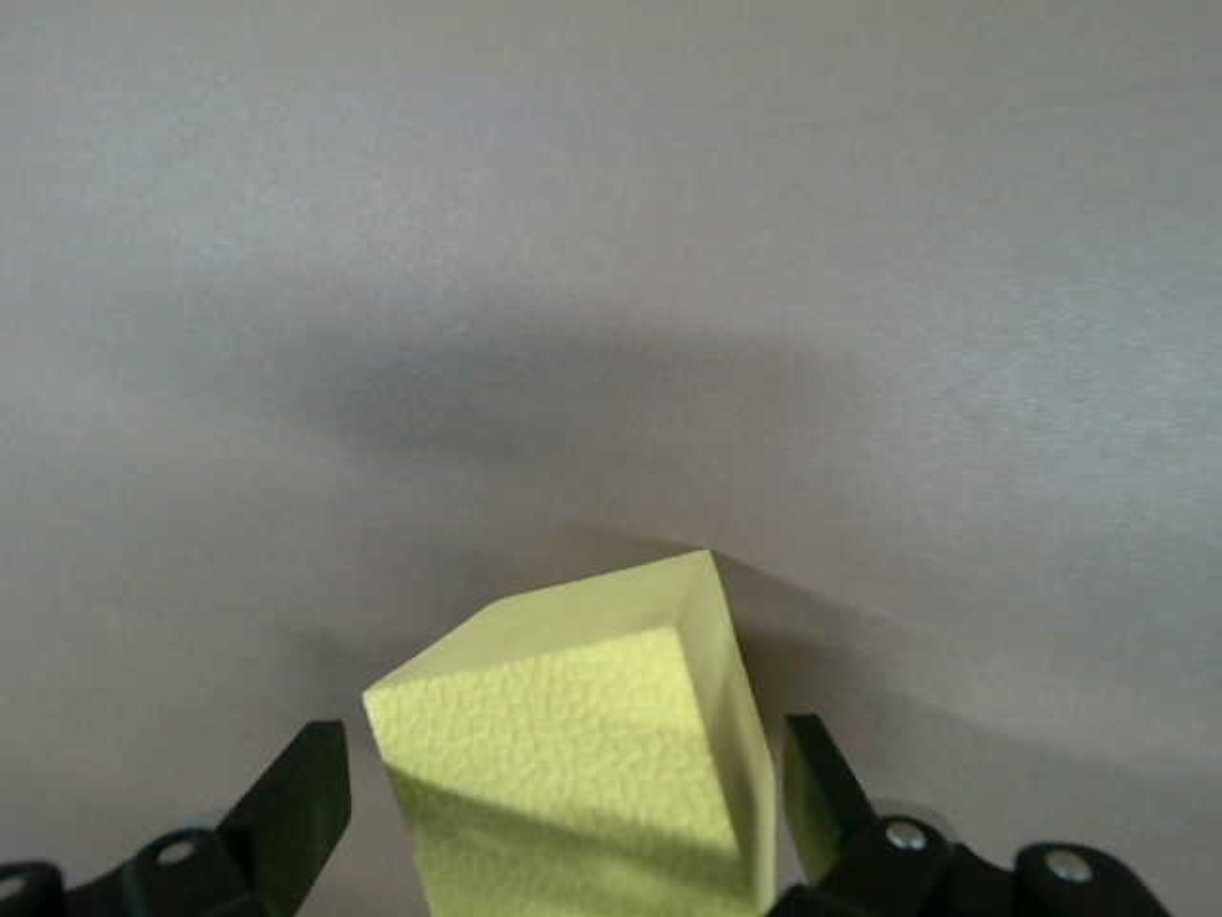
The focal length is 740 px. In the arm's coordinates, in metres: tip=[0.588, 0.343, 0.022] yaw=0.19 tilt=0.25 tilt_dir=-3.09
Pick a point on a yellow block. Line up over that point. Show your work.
Yellow block: at (575, 749)
Spot straight below the gripper: (566, 730)
Offset right in the picture ≈ 0.014 m
Offset up in the picture ≈ 0.017 m (measured in the arm's xy plane; from this camera angle, the point appears below the landing spot)
Picture right, in the arm's axes = (cos(yaw), sin(yaw)) = (cos(0.19), sin(0.19)) = (0.982, 0.189)
Picture up, in the arm's axes = (-sin(yaw), cos(yaw)) = (-0.189, 0.982)
Move = offset right × picture right + offset up × picture up = 0.014 × (0.982, 0.189) + 0.017 × (-0.189, 0.982) = (0.011, 0.019) m
Goal = tip + move = (0.588, 0.343) + (0.011, 0.019) = (0.599, 0.362) m
Distance to move = √(0.011² + 0.019²) = 0.022 m
Lined up before moving (within 0.02 m)? 0.022 ≥ 0.02, so no
